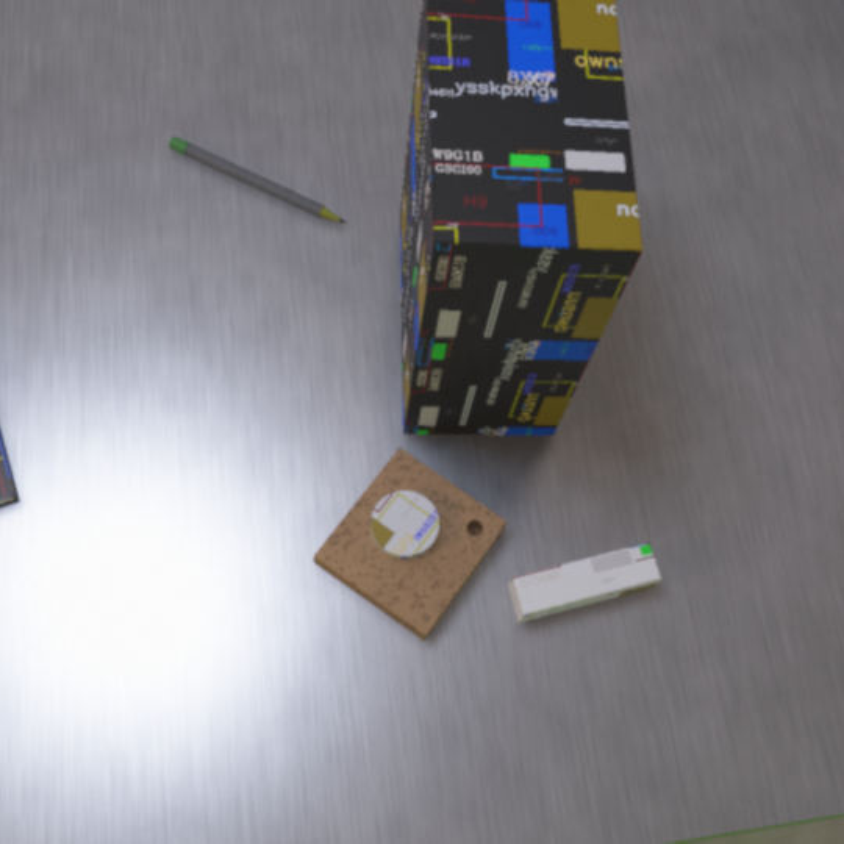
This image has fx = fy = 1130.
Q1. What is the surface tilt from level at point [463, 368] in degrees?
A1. ~90°

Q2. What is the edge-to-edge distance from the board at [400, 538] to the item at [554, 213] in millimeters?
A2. ~16mm

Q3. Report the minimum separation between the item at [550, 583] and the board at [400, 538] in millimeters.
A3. ~23mm

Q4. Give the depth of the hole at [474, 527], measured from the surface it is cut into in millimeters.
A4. ~13mm

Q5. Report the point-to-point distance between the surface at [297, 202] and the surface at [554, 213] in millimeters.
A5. ~310mm

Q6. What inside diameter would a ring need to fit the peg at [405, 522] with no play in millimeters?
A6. ~43mm

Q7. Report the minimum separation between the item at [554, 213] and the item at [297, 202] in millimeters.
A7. ~39mm

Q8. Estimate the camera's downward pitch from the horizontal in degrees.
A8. ~67°

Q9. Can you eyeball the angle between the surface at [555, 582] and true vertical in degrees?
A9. ~90°

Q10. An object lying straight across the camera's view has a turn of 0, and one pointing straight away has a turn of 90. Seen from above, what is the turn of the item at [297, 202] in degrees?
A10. ~26°

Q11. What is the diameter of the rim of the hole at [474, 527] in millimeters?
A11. ~11mm

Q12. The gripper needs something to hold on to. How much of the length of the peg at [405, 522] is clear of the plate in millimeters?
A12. ~8mm

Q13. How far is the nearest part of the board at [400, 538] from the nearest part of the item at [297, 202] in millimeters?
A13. ~180mm

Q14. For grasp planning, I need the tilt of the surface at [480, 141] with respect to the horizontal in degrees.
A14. ~0°

